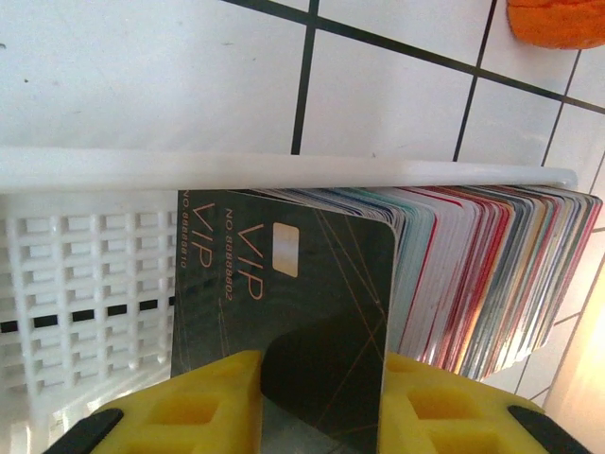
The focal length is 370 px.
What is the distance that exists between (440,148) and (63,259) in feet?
0.545

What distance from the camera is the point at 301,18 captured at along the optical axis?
0.408 ft

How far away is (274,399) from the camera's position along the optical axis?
0.308ft

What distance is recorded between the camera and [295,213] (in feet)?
0.277

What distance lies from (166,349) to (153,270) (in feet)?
0.105

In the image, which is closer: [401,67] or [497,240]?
[497,240]

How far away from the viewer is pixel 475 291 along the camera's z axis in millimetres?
133

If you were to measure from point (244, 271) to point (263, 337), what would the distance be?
17 mm

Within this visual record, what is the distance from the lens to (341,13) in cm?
13.2

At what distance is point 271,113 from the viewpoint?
130 mm

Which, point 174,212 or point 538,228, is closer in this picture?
point 174,212

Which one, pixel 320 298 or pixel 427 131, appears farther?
pixel 427 131

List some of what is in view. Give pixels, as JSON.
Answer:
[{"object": "tray", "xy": [284, 170]}]

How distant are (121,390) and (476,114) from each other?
20.4cm

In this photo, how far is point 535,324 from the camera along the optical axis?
183 millimetres

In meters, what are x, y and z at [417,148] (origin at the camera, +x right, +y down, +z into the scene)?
(0.055, -0.039, 0.177)

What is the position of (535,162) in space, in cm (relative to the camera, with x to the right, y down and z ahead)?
(15.3, -4.5, 24.3)

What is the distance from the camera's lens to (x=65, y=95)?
0.316 ft
